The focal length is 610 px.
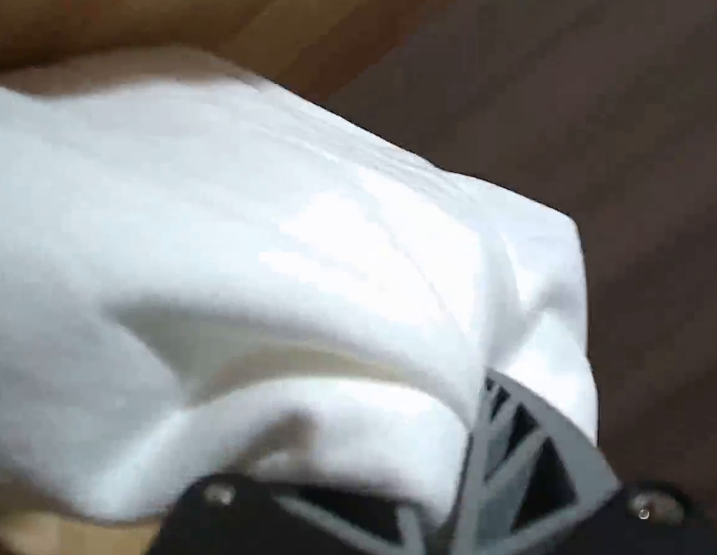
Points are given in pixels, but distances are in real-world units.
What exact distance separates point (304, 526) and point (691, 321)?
3.104ft

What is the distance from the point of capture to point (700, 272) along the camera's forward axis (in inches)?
33.64

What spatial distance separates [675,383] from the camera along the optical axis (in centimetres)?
89.2

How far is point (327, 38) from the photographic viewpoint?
0.920 feet

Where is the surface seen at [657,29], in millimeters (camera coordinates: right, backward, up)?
(452, -824, 374)

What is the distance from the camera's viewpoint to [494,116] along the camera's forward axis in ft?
2.923

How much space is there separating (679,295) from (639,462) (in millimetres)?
279

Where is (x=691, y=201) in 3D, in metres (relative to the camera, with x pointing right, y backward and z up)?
(0.500, -0.840, 0.108)

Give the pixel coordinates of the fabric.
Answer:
(83, 286)

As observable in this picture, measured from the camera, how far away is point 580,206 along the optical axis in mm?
876

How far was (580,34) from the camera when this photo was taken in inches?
33.48

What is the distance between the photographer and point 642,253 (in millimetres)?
866

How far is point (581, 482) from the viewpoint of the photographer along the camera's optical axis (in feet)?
0.268
